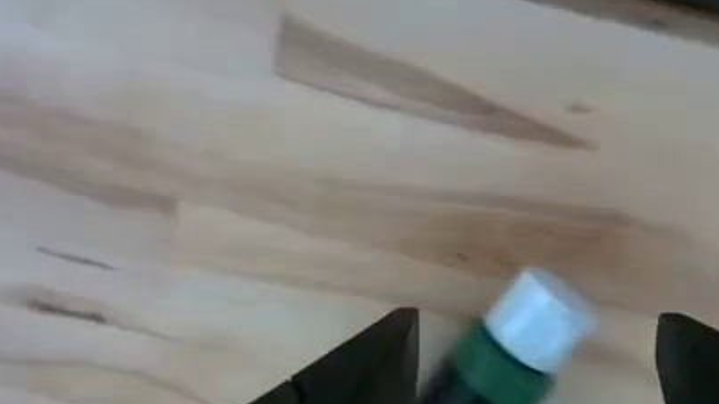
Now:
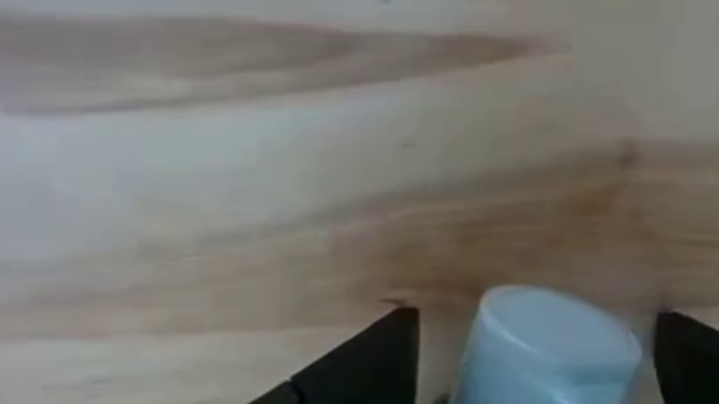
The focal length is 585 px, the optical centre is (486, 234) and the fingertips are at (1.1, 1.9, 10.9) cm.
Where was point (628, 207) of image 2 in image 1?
[608, 245]
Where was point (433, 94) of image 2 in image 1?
[525, 152]
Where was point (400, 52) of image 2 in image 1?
[517, 124]
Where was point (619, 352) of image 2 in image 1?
[589, 313]
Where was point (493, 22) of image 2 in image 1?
[574, 127]
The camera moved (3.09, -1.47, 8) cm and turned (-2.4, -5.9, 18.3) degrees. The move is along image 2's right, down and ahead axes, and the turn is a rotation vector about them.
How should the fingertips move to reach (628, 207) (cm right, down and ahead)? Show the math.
Match in image 1: (608, 245)
Lens distortion: small
Corrected for the turn = (608, 245) rotated by (2.4, 5.9, -18.3) degrees = (665, 171)
Parallax in x = 665 - 628 = 37 px
Pixels from centre = 665 - 486 = 179 px
Depth = (focal length * move right - pixels from centre * move ahead) / parallax = (585 * 3.09 - 179 * 8) / 37 = (1807.65 - 1432) / 37 = 375.65 / 37 = 10.2 cm
Right of the camera = (x - centre x) * depth / focal length = (628 - 486) * 10.2 / 585 = 2.5 cm
Down from the camera = (y - centre y) * depth / focal length = (207 - 234) * 10.2 / 585 = -0.5 cm
Offset = (right, down, depth) - fingertips = (2.5, -0.5, 10.2) - (1.1, 1.9, 10.9) = (1.4, -2.4, -0.7) cm
Between the fingers? no
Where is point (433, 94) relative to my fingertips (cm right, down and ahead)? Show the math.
Match in image 1: (525, 152)
Lens distortion: small
Corrected for the turn = (525, 152) rotated by (2.4, 5.9, -18.3) degrees = (553, 108)
Parallax in x = 553 - 433 = 120 px
Pixels from centre = 553 - 486 = 67 px
Depth = (focal length * move right - pixels from centre * move ahead) / parallax = (585 * 3.09 - 67 * 8) / 120 = (1807.65 - 536) / 120 = 1271.65 / 120 = 10.6 cm
Right of the camera = (x - centre x) * depth / focal length = (433 - 486) * 10.6 / 585 = -1.0 cm
Down from the camera = (y - centre y) * depth / focal length = (94 - 234) * 10.6 / 585 = -2.5 cm
Offset = (right, down, depth) - fingertips = (-1.0, -2.5, 10.6) - (1.1, 1.9, 10.9) = (-2.1, -4.4, -0.3) cm
Between the fingers? no
